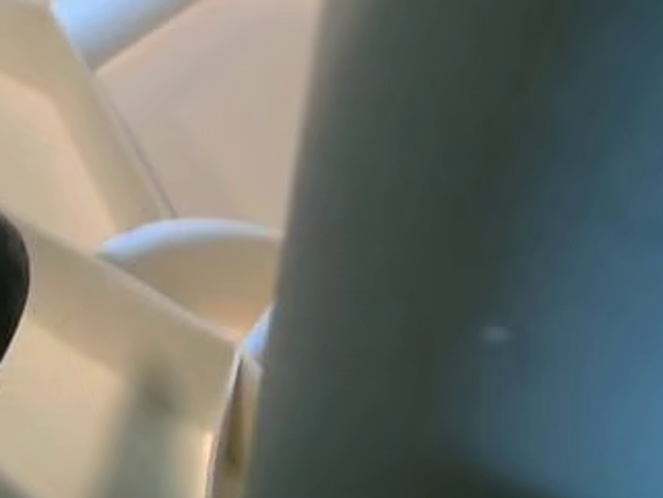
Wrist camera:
I need to know: is the point at [424, 58] over 170 mm from the camera?
1. No
2. Yes
1. No
Can you tell me which is farther away, the point at [467, 63] or the point at [143, 422]?
1. the point at [143, 422]
2. the point at [467, 63]
1. the point at [143, 422]
Give me the direct distance from the point at [521, 331] to the point at [550, 426]. A rough figure will do.
7 mm
What is the depth value of the point at [552, 375]?
1. 66 mm
2. 43 mm
1. 66 mm
What depth does the camera see the point at [407, 21] at?
1. 75 mm
2. 19 mm
3. 9 mm
4. 37 mm
1. 75 mm
Say the depth of the point at [521, 331].
1. 66 mm
2. 445 mm
3. 236 mm
4. 125 mm
1. 66 mm
Looking at this photo, what's the depth of the point at [550, 426]?
1. 104 mm
2. 161 mm
3. 67 mm
3. 67 mm
